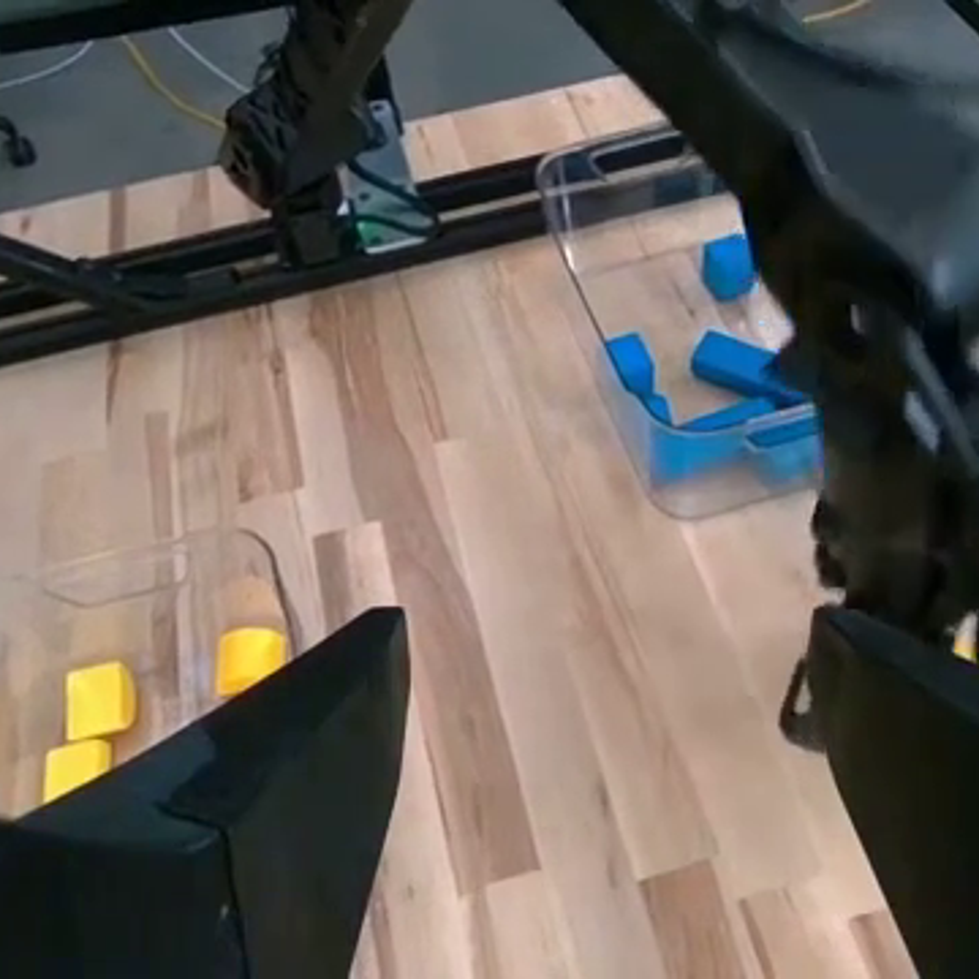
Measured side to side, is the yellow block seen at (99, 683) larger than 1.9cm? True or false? True
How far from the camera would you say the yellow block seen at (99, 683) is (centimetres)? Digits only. 48.5
